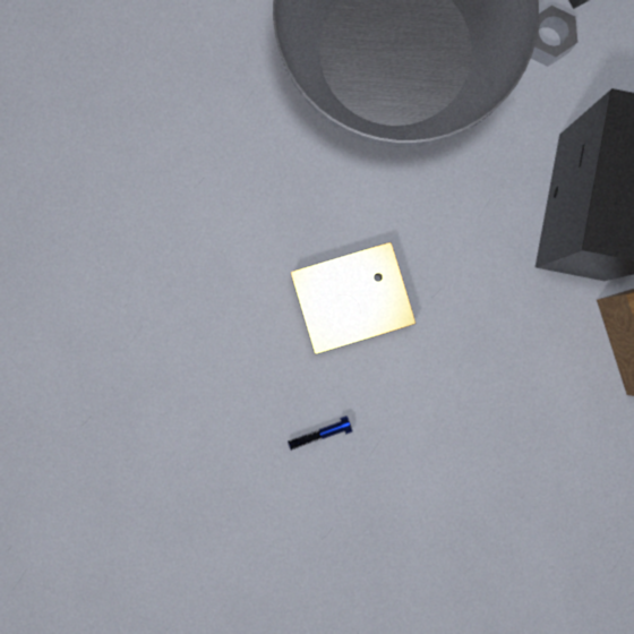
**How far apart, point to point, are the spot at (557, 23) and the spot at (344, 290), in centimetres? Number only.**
24.3

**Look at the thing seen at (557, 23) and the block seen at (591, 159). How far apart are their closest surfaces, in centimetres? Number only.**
4.9

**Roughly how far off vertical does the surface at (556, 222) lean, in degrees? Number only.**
0

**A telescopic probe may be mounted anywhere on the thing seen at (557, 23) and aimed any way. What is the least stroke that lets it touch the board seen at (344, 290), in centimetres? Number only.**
16.9

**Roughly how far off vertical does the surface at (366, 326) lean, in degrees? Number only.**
90

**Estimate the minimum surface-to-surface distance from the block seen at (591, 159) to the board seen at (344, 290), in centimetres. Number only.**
9.5

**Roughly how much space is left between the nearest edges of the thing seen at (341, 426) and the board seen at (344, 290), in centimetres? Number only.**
4.7

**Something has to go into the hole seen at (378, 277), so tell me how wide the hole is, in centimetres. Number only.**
0.7

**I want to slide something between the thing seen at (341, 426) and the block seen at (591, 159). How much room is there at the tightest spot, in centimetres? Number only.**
16.9

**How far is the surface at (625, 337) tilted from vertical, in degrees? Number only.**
0

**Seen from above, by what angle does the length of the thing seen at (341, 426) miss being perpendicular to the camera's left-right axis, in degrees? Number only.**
71

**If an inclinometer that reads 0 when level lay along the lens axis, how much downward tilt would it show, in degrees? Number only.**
88

